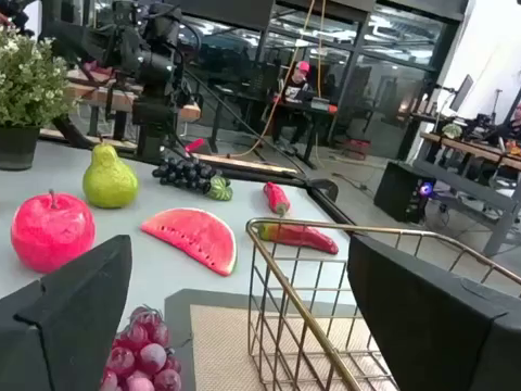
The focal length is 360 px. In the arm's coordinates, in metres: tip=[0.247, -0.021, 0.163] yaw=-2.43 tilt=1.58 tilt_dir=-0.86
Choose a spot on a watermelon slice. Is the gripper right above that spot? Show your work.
Watermelon slice: pixel (186, 227)
Where the gripper would land: below the image
Offset right in the image ≈ -0.017 m
Offset up in the image ≈ 0.330 m
Image right, in the arm's axes = (cos(yaw), sin(yaw)) = (cos(-2.43), sin(-2.43)) = (-0.757, -0.653)
Image up, in the arm's axes = (-sin(yaw), cos(yaw)) = (0.653, -0.757)
Move = offset right × image right + offset up × image up = -0.017 × (-0.757, -0.653) + 0.330 × (0.653, -0.757) = (0.228, -0.239) m
New position = tip + move = (0.247, -0.021) + (0.228, -0.239) = (0.475, -0.260) m
Distance to move = √(0.228² + (-0.239)²) = 0.330 m
Lined up (within 0.02 m)? 0.330 ≥ 0.02, so no
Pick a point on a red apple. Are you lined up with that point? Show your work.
Red apple: pixel (53, 228)
Where the gripper would land: below the image
Offset right in the image ≈ -0.140 m
Offset up in the image ≈ 0.207 m
Image right, in the arm's axes = (cos(yaw), sin(yaw)) = (cos(-2.43), sin(-2.43)) = (-0.757, -0.653)
Image up, in the arm's axes = (-sin(yaw), cos(yaw)) = (0.653, -0.757)
Move = offset right × image right + offset up × image up = -0.140 × (-0.757, -0.653) + 0.207 × (0.653, -0.757) = (0.241, -0.065) m
New position = tip + move = (0.247, -0.021) + (0.241, -0.065) = (0.488, -0.086) m
Distance to move = √(0.241² + (-0.065)²) = 0.250 m
Lined up (within 0.02 m)? 0.250 ≥ 0.02, so no
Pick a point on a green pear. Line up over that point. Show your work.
Green pear: pixel (111, 183)
Where the gripper would land: below the image
Offset right in the image ≈ -0.133 m
Offset up in the image ≈ 0.380 m
Image right, in the arm's axes = (cos(yaw), sin(yaw)) = (cos(-2.43), sin(-2.43)) = (-0.757, -0.653)
Image up, in the arm's axes = (-sin(yaw), cos(yaw)) = (0.653, -0.757)
Move = offset right × image right + offset up × image up = -0.133 × (-0.757, -0.653) + 0.380 × (0.653, -0.757) = (0.349, -0.201) m
New position = tip + move = (0.247, -0.021) + (0.349, -0.201) = (0.596, -0.222) m
Distance to move = √(0.349² + (-0.201)²) = 0.403 m
Already lined up (within 0.02 m)? 0.403 ≥ 0.02, so no
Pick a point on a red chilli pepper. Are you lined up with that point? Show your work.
Red chilli pepper: pixel (284, 234)
Where the gripper would land: below the image
Offset right in the image ≈ 0.129 m
Offset up in the image ≈ 0.378 m
Image right, in the arm's axes = (cos(yaw), sin(yaw)) = (cos(-2.43), sin(-2.43)) = (-0.757, -0.653)
Image up, in the arm's axes = (-sin(yaw), cos(yaw)) = (0.653, -0.757)
Move = offset right × image right + offset up × image up = 0.129 × (-0.757, -0.653) + 0.378 × (0.653, -0.757) = (0.149, -0.370) m
New position = tip + move = (0.247, -0.021) + (0.149, -0.370) = (0.396, -0.391) m
Distance to move = √(0.149² + (-0.370)²) = 0.399 m
Lined up (within 0.02 m)? 0.399 ≥ 0.02, so no
